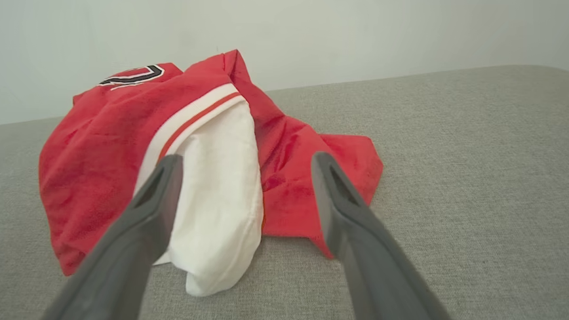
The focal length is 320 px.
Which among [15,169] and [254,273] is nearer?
[254,273]

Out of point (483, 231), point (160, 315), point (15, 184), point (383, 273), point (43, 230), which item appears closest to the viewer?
point (383, 273)

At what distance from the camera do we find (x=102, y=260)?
0.067m

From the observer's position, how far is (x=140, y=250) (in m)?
0.075

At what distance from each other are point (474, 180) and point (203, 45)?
0.517 m

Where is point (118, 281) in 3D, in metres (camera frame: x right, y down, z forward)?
(-0.035, 0.026, 0.065)

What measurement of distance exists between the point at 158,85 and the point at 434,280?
21.1 centimetres

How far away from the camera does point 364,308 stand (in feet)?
0.235

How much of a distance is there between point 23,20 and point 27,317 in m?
0.642

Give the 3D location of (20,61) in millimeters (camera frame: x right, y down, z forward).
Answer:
(-559, -210, 624)

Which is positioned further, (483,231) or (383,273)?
(483,231)

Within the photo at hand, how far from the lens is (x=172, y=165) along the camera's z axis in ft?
0.327

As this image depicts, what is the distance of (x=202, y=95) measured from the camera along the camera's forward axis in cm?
21.7

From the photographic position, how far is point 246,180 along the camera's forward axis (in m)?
0.206

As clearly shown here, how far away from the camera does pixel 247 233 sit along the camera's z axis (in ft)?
0.641

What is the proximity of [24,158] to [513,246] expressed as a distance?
0.488 metres

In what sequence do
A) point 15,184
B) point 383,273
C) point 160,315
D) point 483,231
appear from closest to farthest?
point 383,273
point 160,315
point 483,231
point 15,184

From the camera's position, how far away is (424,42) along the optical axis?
590 millimetres

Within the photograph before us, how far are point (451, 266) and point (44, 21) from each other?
2.506 feet

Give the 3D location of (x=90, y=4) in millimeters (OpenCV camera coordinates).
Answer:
(-365, -292, 565)

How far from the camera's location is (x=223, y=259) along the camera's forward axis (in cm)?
18.3

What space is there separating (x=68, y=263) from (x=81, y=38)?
568 mm

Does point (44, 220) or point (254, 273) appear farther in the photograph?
point (44, 220)
